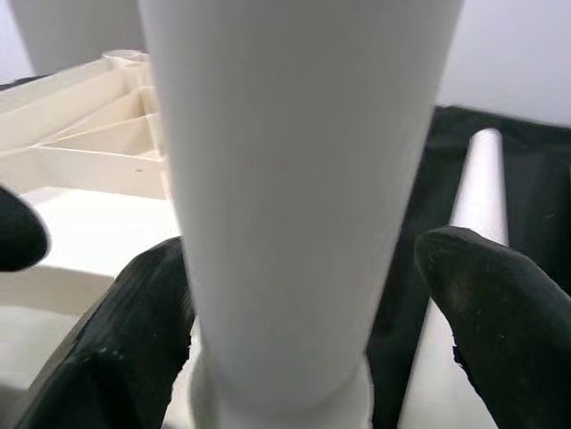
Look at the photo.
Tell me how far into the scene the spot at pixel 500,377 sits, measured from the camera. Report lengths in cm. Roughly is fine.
approx. 6 centimeters

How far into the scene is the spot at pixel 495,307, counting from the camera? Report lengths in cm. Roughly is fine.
approx. 7 centimeters

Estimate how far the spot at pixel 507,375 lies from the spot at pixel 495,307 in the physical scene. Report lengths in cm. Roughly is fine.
approx. 1 centimeter

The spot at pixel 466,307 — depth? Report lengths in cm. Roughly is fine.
approx. 7 centimeters

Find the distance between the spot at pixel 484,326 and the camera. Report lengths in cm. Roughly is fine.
approx. 7 centimeters

